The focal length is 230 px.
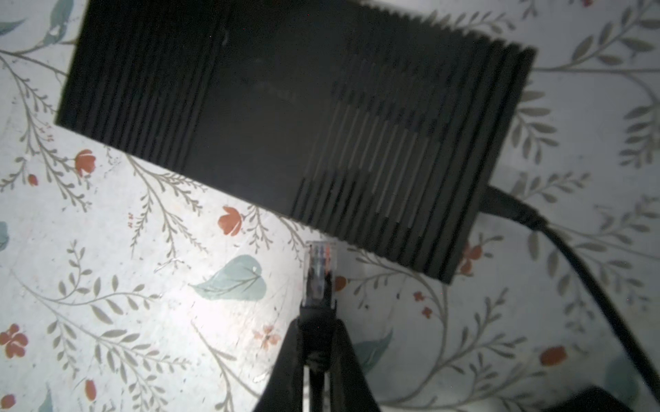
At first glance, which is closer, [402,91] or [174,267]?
[402,91]

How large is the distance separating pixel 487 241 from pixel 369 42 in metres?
0.081

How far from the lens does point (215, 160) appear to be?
0.257 ft

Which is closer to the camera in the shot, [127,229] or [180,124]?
[180,124]

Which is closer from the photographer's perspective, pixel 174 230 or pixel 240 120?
pixel 240 120

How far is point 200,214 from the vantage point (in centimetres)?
10.3

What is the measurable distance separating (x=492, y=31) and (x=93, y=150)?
0.586 feet

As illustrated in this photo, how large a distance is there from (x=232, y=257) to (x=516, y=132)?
0.124 metres

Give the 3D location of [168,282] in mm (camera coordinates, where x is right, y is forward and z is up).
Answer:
(-68, 106, -35)

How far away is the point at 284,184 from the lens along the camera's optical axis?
7.6 centimetres

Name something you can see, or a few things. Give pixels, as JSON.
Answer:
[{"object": "power cable", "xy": [511, 208]}, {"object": "plug", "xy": [319, 270]}]

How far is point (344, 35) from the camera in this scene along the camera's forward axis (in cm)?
7.3

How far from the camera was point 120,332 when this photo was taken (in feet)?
0.358

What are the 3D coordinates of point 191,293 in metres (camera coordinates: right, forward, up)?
(-0.057, 0.104, -0.039)

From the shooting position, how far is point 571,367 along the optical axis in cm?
8.7

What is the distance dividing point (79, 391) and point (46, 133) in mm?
119

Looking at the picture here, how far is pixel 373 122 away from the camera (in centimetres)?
7.1

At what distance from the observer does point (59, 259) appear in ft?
0.369
